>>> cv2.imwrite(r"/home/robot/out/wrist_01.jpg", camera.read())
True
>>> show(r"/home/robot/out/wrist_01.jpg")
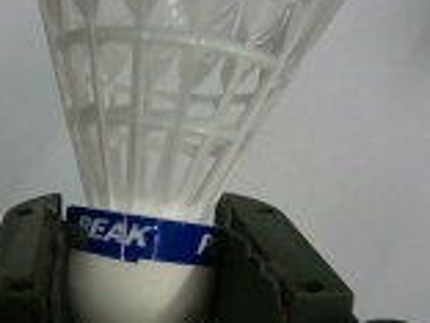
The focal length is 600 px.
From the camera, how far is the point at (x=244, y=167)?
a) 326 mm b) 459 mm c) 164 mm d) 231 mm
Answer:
a
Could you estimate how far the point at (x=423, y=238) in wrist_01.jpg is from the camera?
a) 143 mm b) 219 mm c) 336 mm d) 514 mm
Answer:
c
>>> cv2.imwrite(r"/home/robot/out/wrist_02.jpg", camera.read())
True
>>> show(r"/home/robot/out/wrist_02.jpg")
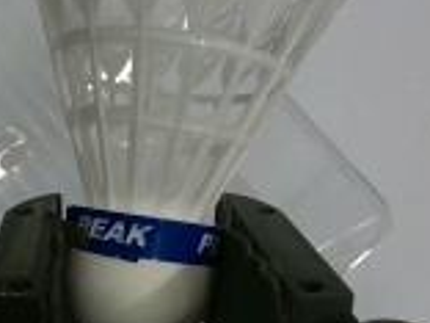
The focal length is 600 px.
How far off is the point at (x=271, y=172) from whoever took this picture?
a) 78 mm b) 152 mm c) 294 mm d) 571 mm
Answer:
c
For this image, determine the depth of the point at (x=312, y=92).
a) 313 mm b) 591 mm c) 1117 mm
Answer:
a
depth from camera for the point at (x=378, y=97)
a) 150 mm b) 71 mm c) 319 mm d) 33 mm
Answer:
c
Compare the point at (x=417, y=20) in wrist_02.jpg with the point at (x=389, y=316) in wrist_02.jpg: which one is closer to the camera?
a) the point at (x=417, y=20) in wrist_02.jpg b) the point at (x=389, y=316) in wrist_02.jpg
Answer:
b
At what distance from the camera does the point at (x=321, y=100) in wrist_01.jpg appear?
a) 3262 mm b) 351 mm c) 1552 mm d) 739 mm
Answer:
b
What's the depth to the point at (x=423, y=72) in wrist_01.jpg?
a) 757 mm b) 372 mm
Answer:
b
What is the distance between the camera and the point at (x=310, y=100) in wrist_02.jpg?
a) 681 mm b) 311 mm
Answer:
b
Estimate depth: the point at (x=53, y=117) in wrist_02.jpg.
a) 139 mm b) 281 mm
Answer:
b
